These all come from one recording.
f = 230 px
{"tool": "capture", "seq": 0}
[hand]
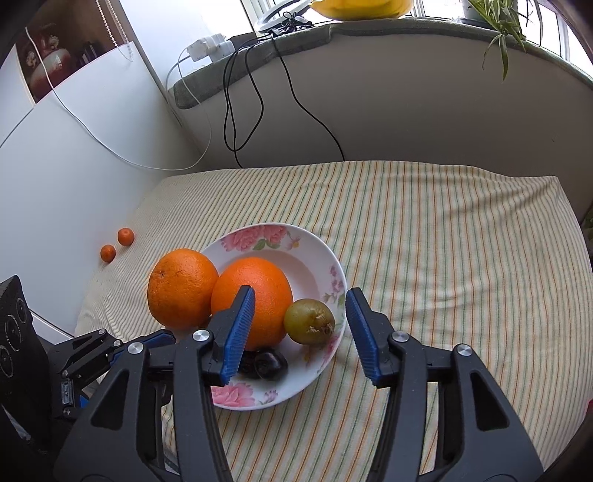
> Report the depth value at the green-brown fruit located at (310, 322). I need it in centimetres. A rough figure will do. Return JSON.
{"estimate_cm": 14}
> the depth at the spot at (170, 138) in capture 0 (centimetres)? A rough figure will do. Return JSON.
{"estimate_cm": 51}
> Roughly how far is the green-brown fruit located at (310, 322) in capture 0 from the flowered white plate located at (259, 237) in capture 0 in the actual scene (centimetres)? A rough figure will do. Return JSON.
{"estimate_cm": 12}
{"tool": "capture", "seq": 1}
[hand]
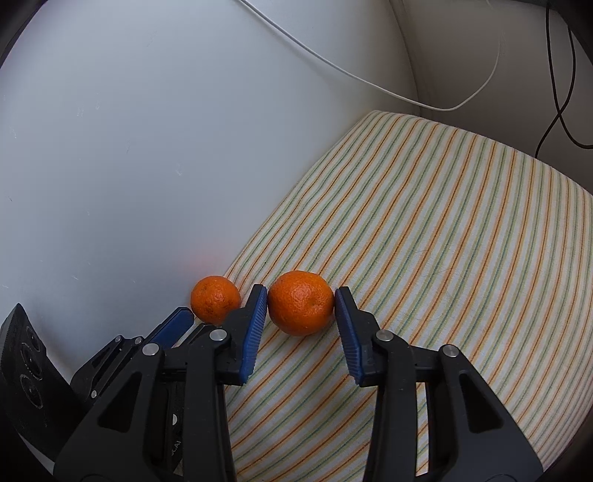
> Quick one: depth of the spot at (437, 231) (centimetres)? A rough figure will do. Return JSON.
{"estimate_cm": 11}
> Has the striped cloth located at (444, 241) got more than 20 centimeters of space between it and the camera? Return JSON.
{"estimate": false}
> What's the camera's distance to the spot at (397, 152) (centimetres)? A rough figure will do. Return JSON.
{"estimate_cm": 15}
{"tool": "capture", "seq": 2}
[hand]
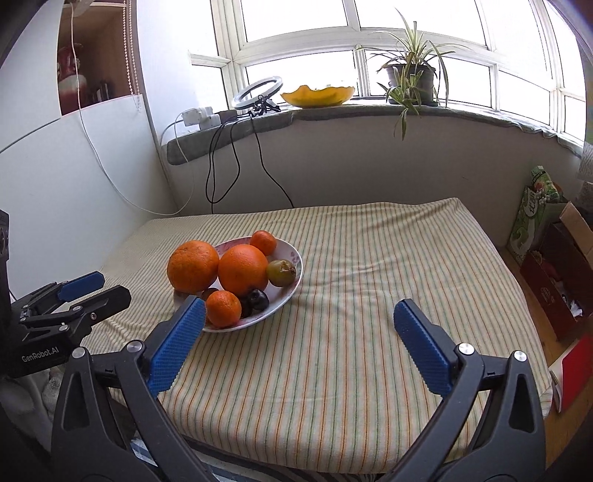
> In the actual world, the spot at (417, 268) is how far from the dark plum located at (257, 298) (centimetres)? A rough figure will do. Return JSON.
{"estimate_cm": 21}
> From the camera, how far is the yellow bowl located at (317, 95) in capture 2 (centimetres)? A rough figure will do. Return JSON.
{"estimate_cm": 47}
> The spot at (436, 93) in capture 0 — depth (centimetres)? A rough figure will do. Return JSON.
{"estimate_cm": 28}
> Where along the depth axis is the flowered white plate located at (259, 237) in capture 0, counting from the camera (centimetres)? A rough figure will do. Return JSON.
{"estimate_cm": 24}
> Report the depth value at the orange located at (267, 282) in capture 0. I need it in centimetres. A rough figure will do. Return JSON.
{"estimate_cm": 15}
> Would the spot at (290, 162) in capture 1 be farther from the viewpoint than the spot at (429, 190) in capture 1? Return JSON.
{"estimate": true}
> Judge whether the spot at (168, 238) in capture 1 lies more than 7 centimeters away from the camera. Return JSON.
{"estimate": true}
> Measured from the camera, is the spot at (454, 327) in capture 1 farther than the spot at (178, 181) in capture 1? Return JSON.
{"estimate": false}
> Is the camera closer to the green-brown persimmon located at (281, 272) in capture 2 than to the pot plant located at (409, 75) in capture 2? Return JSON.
{"estimate": true}
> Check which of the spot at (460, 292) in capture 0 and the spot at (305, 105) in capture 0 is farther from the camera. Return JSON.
{"estimate": "spot at (305, 105) in capture 0"}
